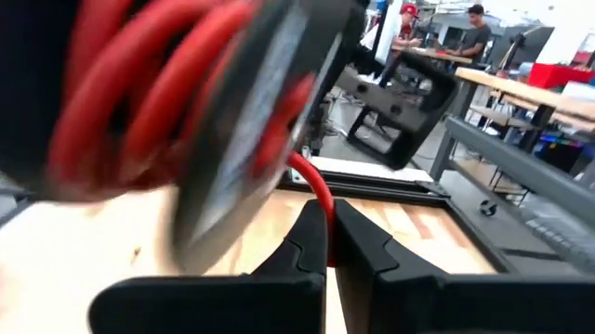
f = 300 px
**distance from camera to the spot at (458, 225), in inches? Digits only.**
22.9

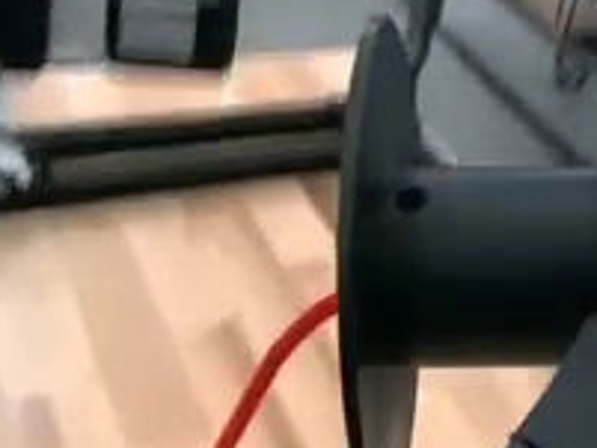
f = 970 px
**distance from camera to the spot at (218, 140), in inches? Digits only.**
30.3

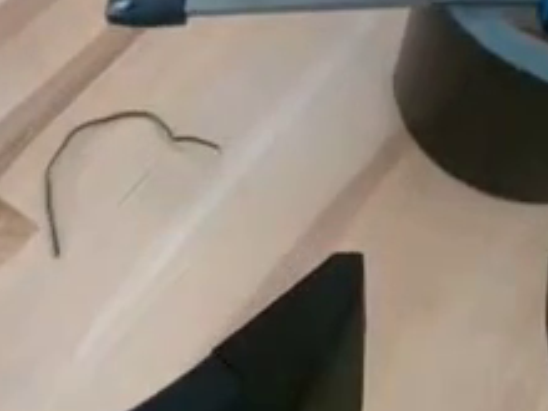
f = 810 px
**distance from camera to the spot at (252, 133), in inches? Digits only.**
12.5

